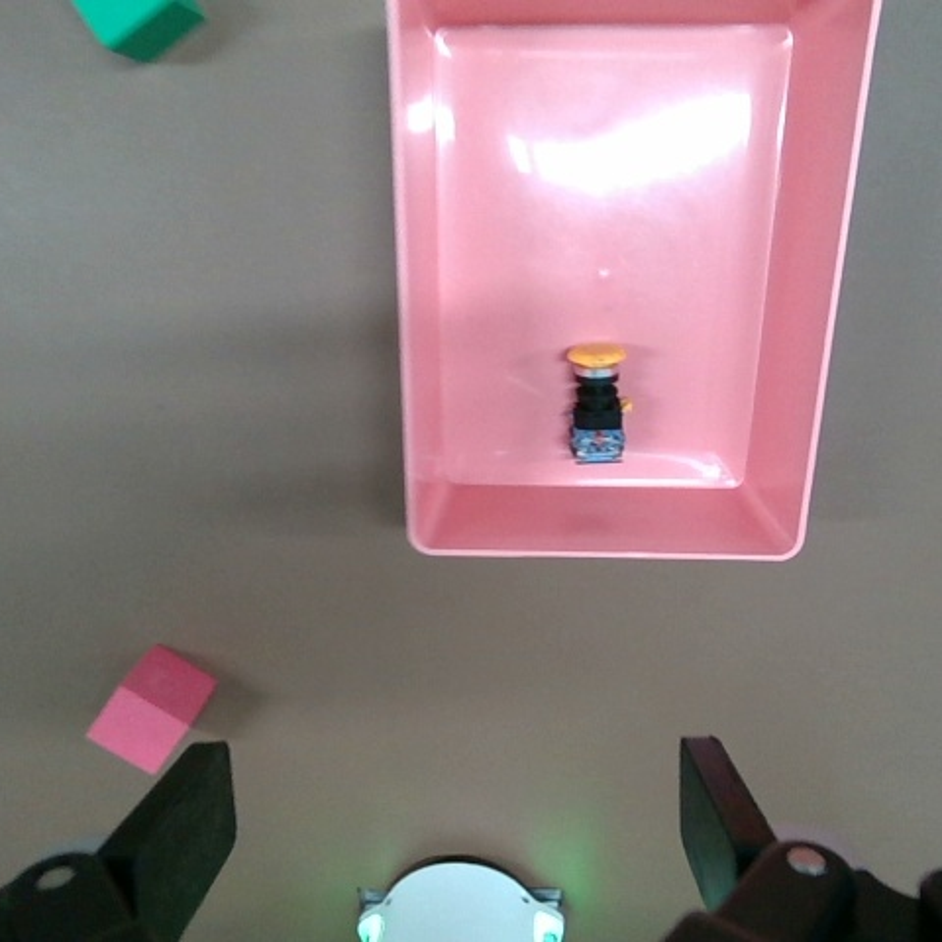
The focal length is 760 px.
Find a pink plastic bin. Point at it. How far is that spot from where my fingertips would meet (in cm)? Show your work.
Where the fingertips would meet: pixel (456, 750), depth: about 16.4 cm
Pink plastic bin: pixel (627, 171), depth: about 48.7 cm
Forward = object depth - fingertip depth = 48.7 - 16.4 = 32.3 cm
Right of the fingertips: about 8.8 cm
Down from the fingertips: about -25.4 cm
Distance = sqrt(forward^2 + right^2 + down^2) = sqrt(32.3^2 + 8.8^2 + (-25.4)^2) = 42.0 cm
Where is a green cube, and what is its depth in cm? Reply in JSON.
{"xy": [138, 30], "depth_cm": 43.2}
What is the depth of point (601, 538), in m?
0.488
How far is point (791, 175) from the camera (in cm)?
46.7
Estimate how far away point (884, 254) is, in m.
0.498
